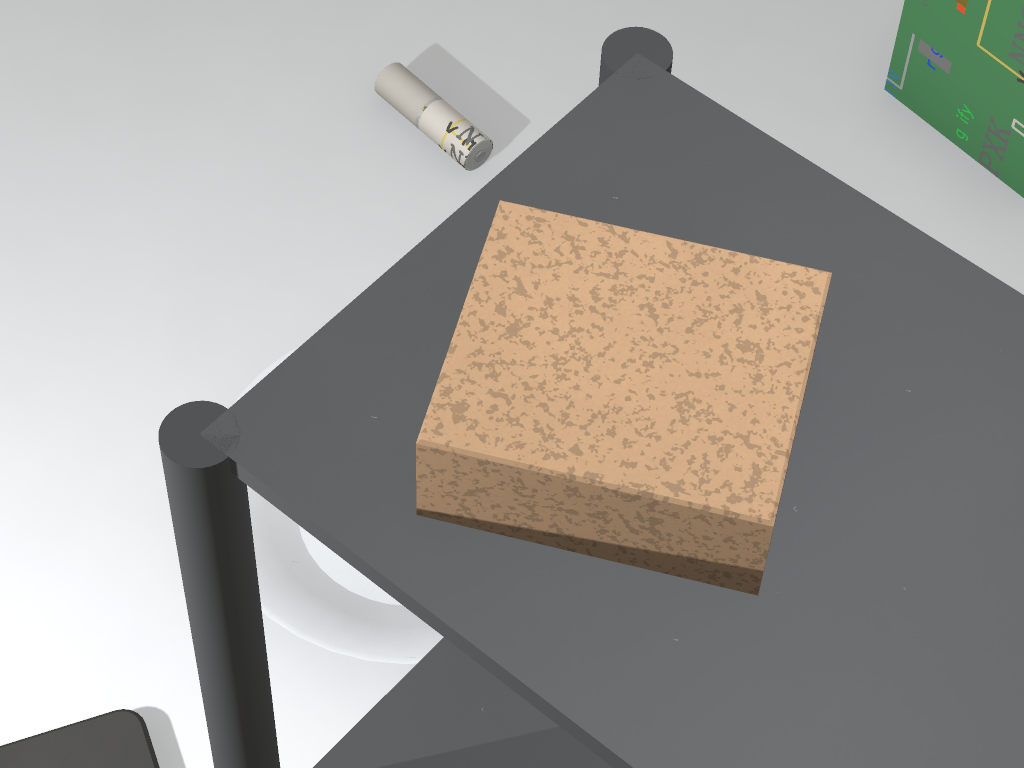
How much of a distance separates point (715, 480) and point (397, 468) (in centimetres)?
7.5

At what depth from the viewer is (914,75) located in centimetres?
110.9

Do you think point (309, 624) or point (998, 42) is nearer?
point (309, 624)

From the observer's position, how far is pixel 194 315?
1.043 meters

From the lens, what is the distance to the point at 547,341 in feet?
1.624

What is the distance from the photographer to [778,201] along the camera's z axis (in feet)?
1.829

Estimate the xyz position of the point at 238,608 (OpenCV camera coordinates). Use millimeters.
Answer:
(-66, 54, 561)

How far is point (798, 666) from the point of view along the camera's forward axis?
0.484 meters

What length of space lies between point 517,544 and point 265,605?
17.56 inches

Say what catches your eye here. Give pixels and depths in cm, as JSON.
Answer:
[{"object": "box", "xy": [622, 396], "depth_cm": 48.7}]

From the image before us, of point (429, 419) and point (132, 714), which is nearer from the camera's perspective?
point (429, 419)

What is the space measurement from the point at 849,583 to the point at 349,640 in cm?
45.5

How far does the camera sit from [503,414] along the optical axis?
484 millimetres

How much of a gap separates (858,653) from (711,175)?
0.133 m

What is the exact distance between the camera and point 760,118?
1.121 metres

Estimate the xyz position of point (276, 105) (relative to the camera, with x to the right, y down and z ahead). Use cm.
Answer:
(-11.3, -13.3, 111.7)

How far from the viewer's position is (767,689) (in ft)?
1.577

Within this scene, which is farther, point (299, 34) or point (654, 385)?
point (299, 34)
